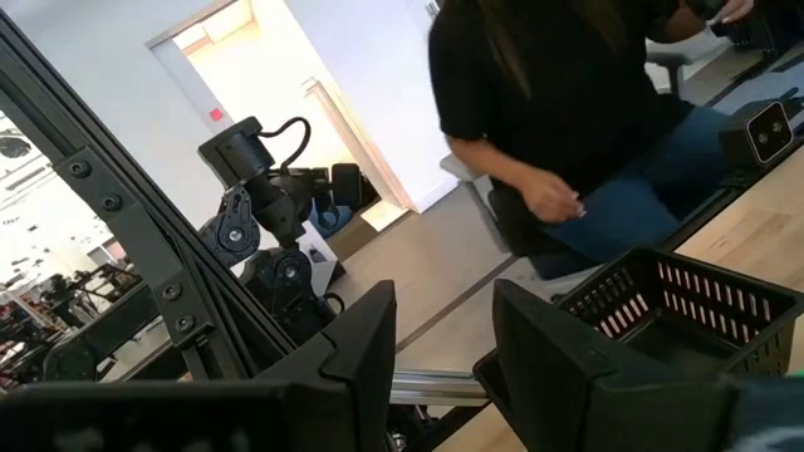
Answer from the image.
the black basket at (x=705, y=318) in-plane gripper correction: 7.2 inches right, 3.6 inches down.
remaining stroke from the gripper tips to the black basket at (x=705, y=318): 5.1 inches.
